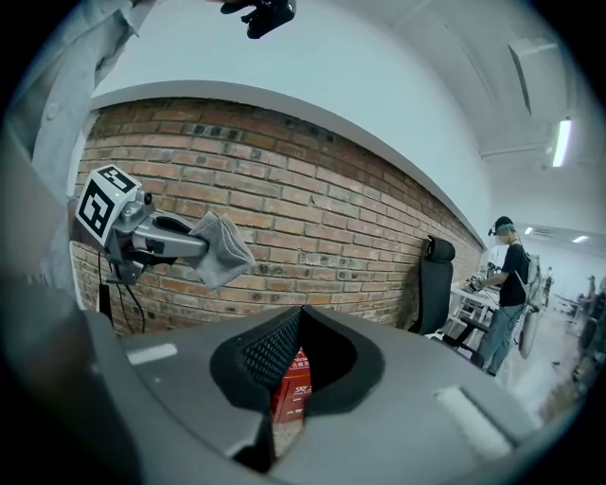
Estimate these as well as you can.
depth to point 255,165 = 47.1 centimeters
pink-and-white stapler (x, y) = no pink-and-white stapler in this image
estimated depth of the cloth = 19.3 centimeters
